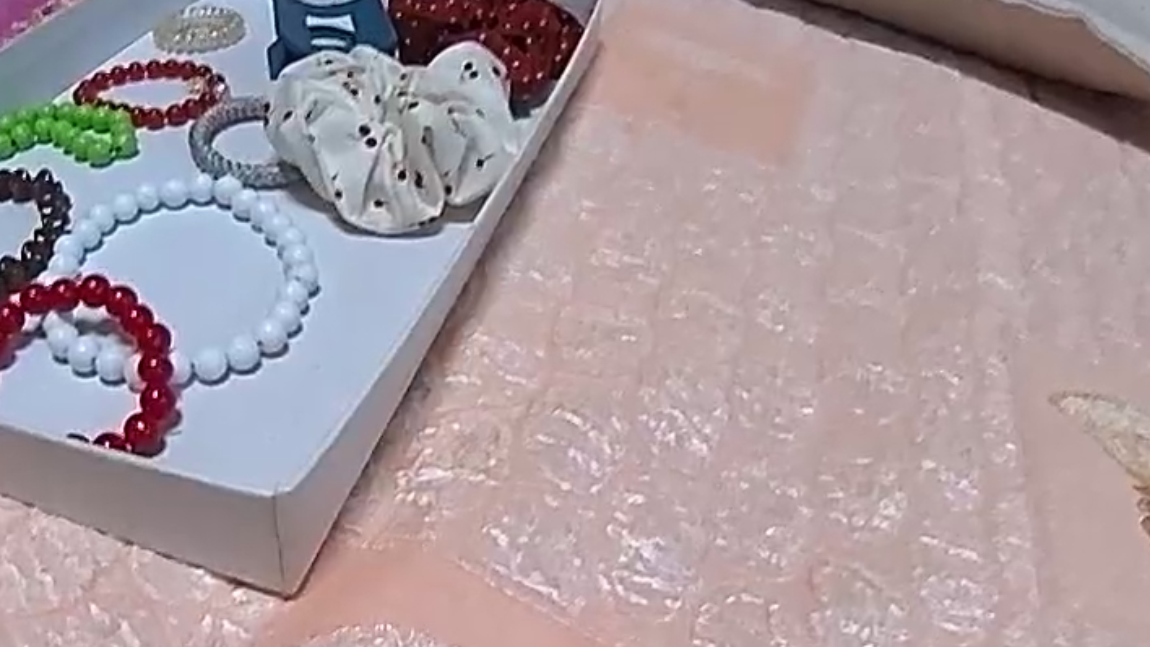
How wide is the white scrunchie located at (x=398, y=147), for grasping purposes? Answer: ~80 mm
